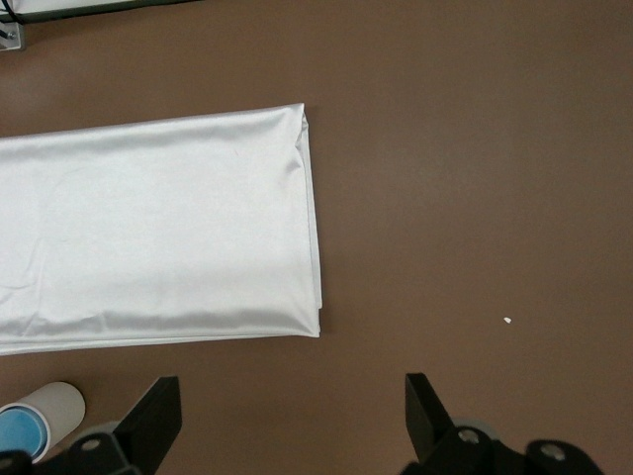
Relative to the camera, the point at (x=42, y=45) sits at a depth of 60.7 cm.
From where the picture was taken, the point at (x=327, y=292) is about 59.2 cm away.
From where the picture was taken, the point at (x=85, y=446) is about 10.2 cm away.
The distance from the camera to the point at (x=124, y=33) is 59.6 cm.
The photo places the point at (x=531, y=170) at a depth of 55.8 cm.
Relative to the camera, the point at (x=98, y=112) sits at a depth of 60.6 cm.
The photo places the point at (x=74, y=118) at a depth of 61.0 cm.
